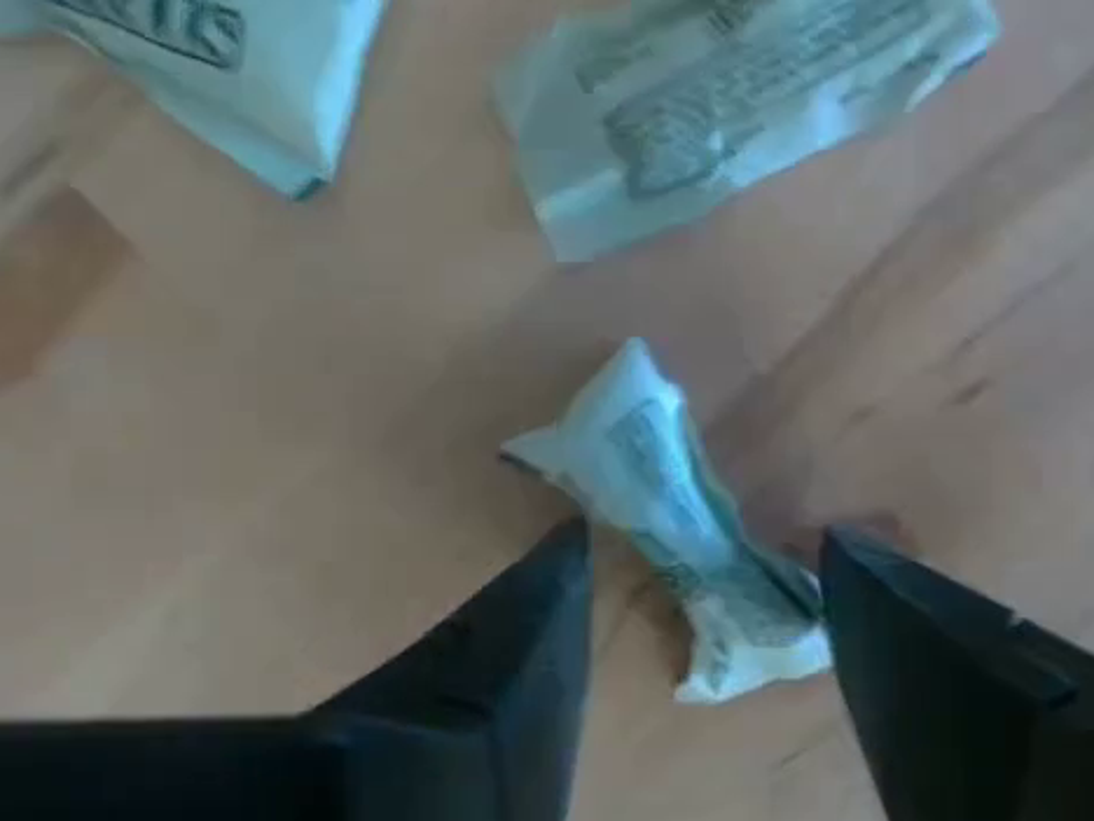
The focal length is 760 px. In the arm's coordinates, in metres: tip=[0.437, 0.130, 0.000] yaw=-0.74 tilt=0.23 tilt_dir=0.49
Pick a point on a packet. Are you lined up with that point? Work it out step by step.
Packet: at (679, 527)
Where the gripper would land: (715, 552)
Gap right in the picture ≈ -0.006 m
Gap up in the picture ≈ 0.005 m
Picture right, in the arm's axes = (cos(yaw), sin(yaw)) = (cos(-0.74), sin(-0.74)) = (0.738, -0.674)
Picture up, in the arm's axes = (-sin(yaw), cos(yaw)) = (0.674, 0.738)
Move = gap right × picture right + gap up × picture up = -0.006 × (0.738, -0.674) + 0.005 × (0.674, 0.738) = (-0.001, 0.008) m
Target = tip + move = (0.437, 0.130) + (-0.001, 0.008) = (0.436, 0.138) m
Distance to move = √((-0.001)² + 0.008²) = 0.008 m
Lined up (within 0.02 m)? 0.008 < 0.02, so yes
